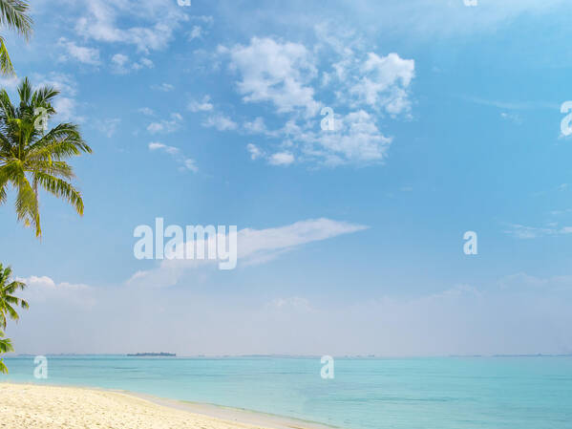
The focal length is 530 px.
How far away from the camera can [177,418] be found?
16073 millimetres

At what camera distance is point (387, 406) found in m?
25.1

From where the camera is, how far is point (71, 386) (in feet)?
102

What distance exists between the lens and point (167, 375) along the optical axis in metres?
57.5

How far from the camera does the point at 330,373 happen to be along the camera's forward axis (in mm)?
57227
